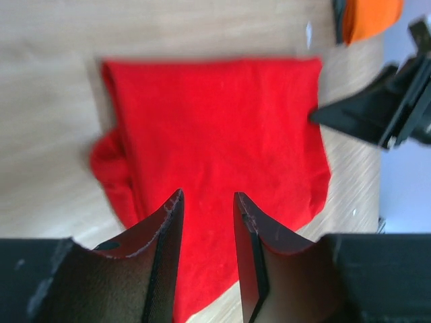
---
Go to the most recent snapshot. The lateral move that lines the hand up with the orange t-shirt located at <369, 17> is 22.8cm right.
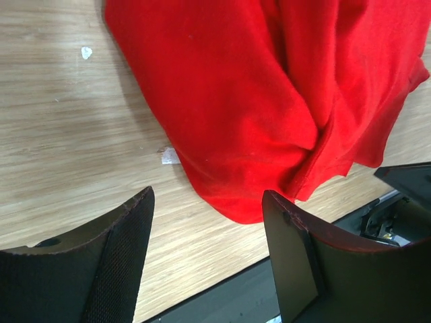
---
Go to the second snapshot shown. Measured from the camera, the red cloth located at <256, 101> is 14.2cm away.
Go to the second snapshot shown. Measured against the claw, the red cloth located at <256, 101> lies right.
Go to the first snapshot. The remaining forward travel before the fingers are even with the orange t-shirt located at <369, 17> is 32.2cm.
